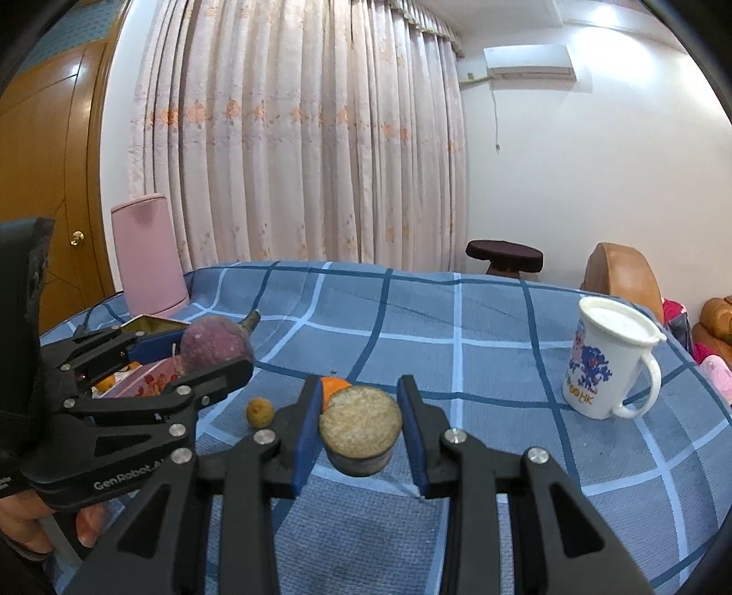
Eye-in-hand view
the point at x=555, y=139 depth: 152.3 centimeters
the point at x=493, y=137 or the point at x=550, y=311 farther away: the point at x=493, y=137
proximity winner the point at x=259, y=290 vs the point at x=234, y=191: the point at x=259, y=290
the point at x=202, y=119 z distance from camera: 80.2 centimeters
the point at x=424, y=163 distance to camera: 183.9 centimeters
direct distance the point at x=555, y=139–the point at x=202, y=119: 244.1 centimeters
